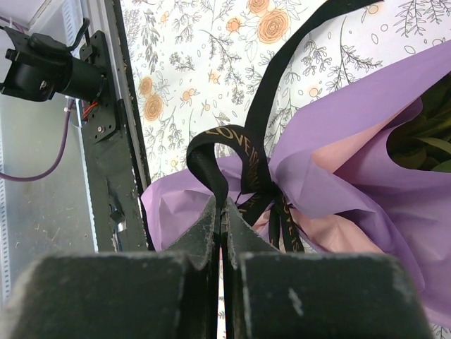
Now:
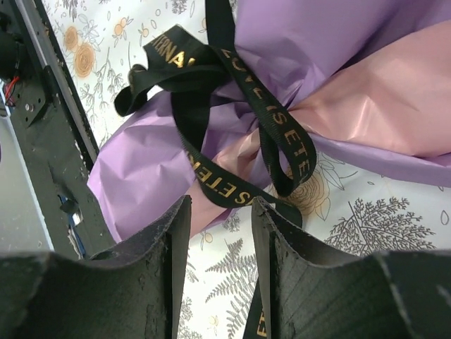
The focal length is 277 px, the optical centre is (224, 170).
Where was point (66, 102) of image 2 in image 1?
[130, 132]
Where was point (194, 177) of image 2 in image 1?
hidden
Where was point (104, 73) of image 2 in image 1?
[167, 124]
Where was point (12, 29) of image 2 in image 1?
[99, 61]
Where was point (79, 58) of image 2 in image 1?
[149, 104]
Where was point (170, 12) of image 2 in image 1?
[230, 100]
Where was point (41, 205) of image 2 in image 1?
[93, 206]
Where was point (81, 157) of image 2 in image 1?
[134, 181]
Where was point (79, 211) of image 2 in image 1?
[124, 222]
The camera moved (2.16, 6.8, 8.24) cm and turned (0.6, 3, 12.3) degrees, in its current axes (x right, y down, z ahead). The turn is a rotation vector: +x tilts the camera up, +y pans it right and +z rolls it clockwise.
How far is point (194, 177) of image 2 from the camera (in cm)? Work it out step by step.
Same point in image 1: hidden, so can't triangulate
Depth ≈ 18.4 cm
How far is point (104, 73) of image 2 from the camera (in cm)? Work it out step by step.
Same point in image 1: (167, 124)
Lens distortion: small
Corrected for the turn = (167, 124) rotated by (-0.6, -3, -12.3) degrees = (144, 141)
Parallax in y = 141 - 73 = 68 px
Pixels from centre = 141 - 170 = -29 px
Depth = (focal length * move down - pixels from centre * move ahead) / parallax = (277 * 6.8 - (-29) * 8.24) / 68 = (1883.6 - (-238.96)) / 68 = 2122.56 / 68 = 31.2 cm
